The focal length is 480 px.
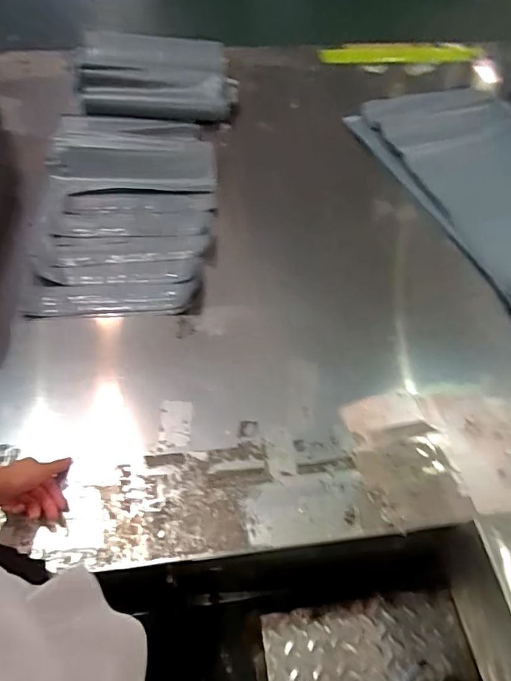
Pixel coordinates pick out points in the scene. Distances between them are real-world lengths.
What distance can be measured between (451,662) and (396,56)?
1.588 m

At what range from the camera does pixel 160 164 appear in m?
1.068

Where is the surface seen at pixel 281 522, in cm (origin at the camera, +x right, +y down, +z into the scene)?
(3.8, 26.1, 68.2)

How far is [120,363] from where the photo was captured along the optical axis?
0.813m

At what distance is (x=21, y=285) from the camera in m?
0.862

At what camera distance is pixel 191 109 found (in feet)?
3.974

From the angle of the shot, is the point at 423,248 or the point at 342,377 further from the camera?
the point at 423,248

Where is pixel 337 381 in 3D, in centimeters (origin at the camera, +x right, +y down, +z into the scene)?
(14.1, 7.0, 82.1)

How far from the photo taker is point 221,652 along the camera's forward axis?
50.41 inches

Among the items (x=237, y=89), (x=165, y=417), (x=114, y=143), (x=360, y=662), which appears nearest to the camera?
(x=165, y=417)

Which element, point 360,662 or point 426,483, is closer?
point 426,483

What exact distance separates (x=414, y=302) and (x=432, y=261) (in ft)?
0.389

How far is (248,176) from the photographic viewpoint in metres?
1.111

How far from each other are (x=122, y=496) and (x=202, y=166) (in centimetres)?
73.9

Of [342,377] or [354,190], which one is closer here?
[342,377]

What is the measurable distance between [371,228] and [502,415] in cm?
53.5

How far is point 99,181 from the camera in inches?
40.88

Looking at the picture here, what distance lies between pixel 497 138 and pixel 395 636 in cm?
116.9

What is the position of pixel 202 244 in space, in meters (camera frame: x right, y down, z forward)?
(-0.109, -0.198, 0.979)

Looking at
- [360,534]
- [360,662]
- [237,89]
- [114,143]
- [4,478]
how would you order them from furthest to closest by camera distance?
[237,89] > [114,143] > [360,662] > [360,534] > [4,478]

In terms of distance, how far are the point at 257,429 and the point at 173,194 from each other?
1.903ft

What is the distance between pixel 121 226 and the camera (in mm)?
990

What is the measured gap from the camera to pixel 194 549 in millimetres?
657
